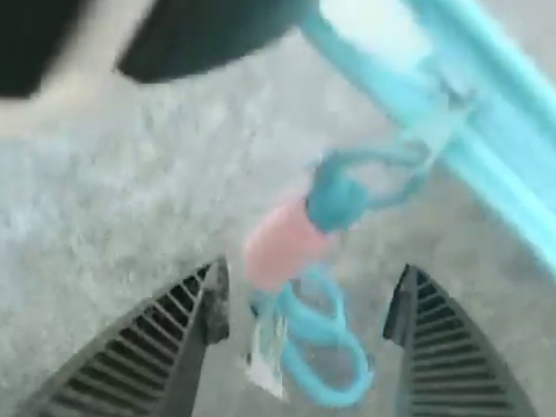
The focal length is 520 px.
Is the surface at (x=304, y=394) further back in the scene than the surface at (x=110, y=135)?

No

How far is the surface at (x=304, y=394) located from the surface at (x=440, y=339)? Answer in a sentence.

In the real scene, the surface at (x=304, y=394) and the surface at (x=440, y=339) are separated by 0.122 meters, point to point.

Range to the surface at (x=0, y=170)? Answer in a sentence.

The surface at (x=0, y=170) sits 0.231 meters from the camera.

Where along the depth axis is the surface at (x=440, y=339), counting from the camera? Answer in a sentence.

The surface at (x=440, y=339) sits 0.101 meters from the camera.

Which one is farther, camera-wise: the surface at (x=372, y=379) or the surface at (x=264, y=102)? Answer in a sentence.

Between the surface at (x=372, y=379) and the surface at (x=264, y=102), the greater distance from the camera belongs to the surface at (x=264, y=102).

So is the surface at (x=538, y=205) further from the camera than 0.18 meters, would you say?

No

